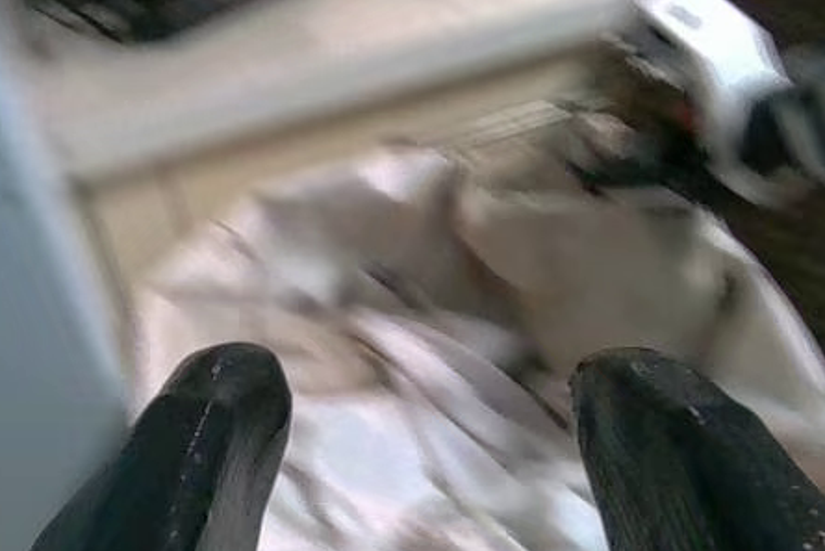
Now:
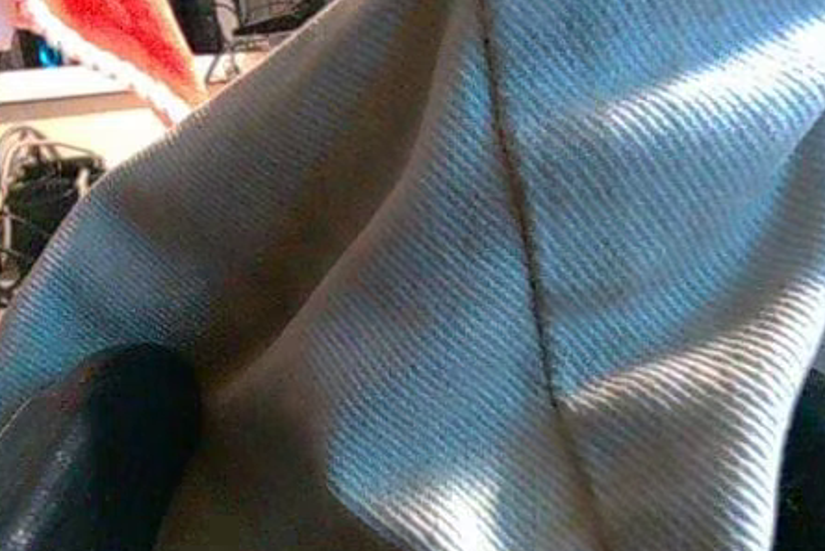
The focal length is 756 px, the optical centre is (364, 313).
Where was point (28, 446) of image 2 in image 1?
on the gripper
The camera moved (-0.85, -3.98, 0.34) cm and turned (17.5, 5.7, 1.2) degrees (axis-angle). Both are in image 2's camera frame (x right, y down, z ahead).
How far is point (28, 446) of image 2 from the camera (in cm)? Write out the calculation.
Same point in image 1: it moves with the camera, so can't triangulate
Estimated depth ~ 7.2 cm
